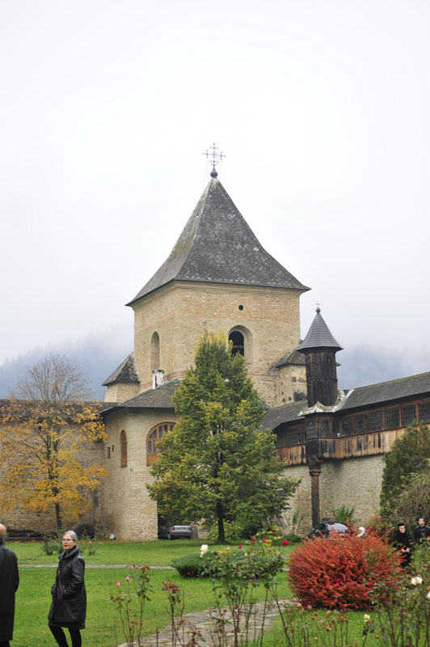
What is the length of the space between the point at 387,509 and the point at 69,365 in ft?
70.4

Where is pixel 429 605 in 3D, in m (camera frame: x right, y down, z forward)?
(2.28, 2.99, 9.49)

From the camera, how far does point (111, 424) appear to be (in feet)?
134

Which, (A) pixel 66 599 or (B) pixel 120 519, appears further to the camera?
(B) pixel 120 519

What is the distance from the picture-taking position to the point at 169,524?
40.0 meters

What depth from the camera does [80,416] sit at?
129 ft

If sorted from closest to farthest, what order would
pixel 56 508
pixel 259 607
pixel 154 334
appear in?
pixel 259 607, pixel 56 508, pixel 154 334

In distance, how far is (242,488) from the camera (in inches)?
1222

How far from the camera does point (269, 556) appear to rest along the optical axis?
383 inches

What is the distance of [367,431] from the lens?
3106 cm

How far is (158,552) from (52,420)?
37.6ft

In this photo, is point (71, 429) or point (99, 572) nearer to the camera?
point (99, 572)

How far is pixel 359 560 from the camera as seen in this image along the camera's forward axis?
12.5m

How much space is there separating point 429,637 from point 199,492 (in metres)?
21.7

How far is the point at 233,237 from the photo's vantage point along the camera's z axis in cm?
4650

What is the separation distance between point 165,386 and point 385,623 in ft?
96.6

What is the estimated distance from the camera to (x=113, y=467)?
40.2 meters

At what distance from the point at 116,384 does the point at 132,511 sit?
10951mm

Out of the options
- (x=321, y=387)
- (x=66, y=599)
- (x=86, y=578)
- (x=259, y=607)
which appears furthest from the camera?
(x=321, y=387)

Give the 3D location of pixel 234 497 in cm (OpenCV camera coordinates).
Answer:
(68, 594, 3053)

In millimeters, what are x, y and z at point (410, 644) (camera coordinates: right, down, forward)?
(1720, 2824, 7887)

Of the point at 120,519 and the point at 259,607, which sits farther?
the point at 120,519

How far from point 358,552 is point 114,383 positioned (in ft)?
117
